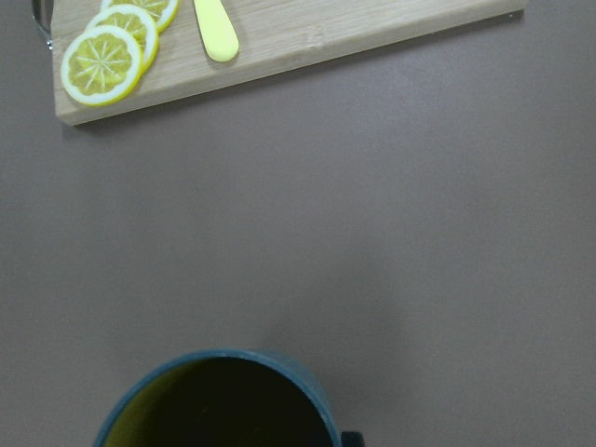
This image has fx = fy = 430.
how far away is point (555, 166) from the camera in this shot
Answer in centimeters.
It's 26.5cm away.
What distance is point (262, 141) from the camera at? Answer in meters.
It's 0.292m away.
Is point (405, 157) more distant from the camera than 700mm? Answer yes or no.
no
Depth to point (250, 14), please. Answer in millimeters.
296mm or so.
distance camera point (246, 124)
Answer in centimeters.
It's about 29.7cm away.
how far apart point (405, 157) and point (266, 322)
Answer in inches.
Somewhere around 5.4in.
